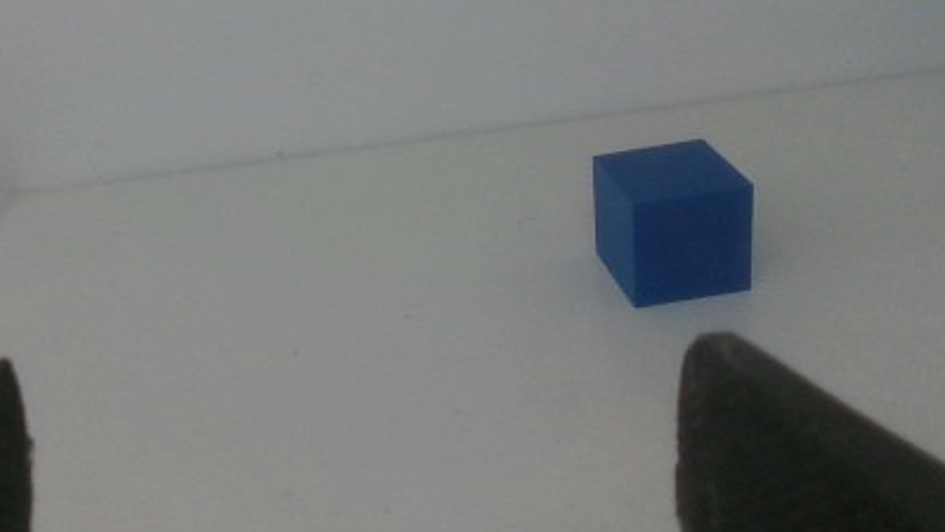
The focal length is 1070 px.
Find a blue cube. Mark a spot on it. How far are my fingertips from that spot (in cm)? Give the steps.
Where the fingertips would meet: at (362, 430), depth ≈ 11.9 cm
Blue cube: at (672, 225), depth ≈ 42.5 cm
Ahead = object depth − fingertip depth = 42.5 − 11.9 = 30.6 cm
Right of the fingertips ≈ 13.3 cm
Down from the fingertips ≈ -0.1 cm
Distance = √(ahead² + right² + down²) = √(30.6² + 13.3² + (-0.1)²) = 33.4 cm
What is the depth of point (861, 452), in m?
0.09
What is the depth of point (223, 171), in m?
0.63
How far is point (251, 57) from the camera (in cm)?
60.5
